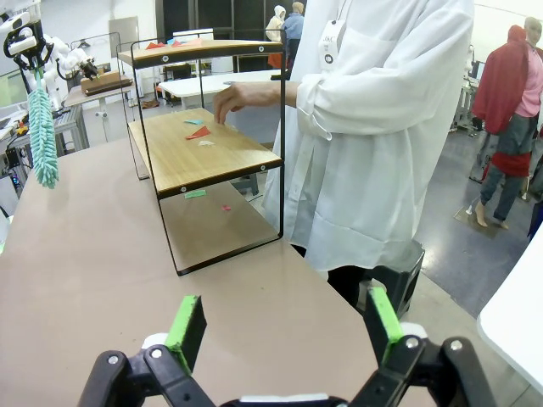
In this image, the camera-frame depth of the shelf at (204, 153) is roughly 20.0 inches.
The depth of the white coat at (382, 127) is 17.5 inches.
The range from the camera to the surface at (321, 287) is 18.6 inches.
